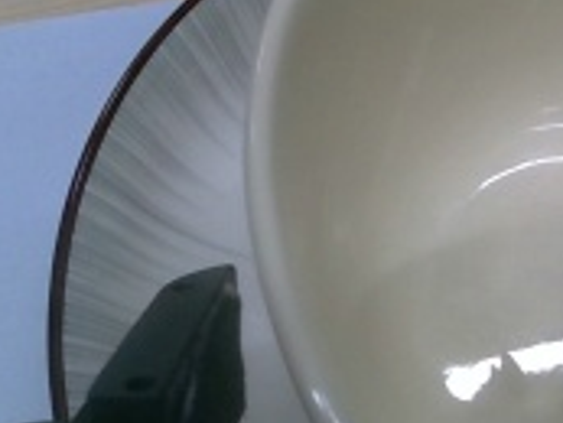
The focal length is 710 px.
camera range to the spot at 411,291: 4.9 inches
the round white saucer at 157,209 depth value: 4.8 inches
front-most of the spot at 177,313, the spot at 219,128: the spot at 177,313
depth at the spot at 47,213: 5.7 inches
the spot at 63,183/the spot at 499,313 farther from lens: the spot at 63,183
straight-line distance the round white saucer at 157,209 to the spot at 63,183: 1.4 inches
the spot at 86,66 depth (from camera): 6.4 inches
